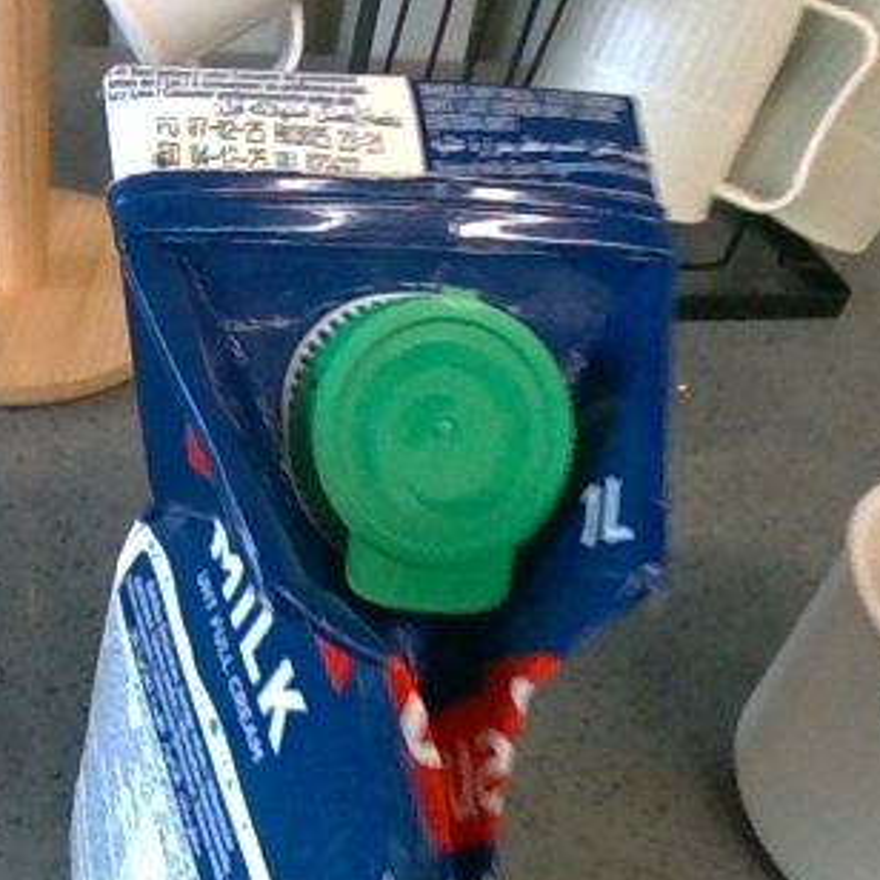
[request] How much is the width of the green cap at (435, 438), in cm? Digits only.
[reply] 3.0
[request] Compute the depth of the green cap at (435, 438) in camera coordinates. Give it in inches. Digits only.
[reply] 4.7
